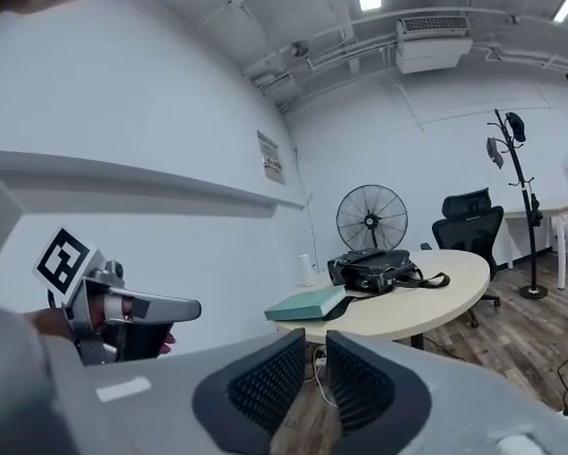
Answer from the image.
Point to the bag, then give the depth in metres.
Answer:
<375, 270>, 0.52 meters
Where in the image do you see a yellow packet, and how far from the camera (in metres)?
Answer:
I can't find the yellow packet in this picture.
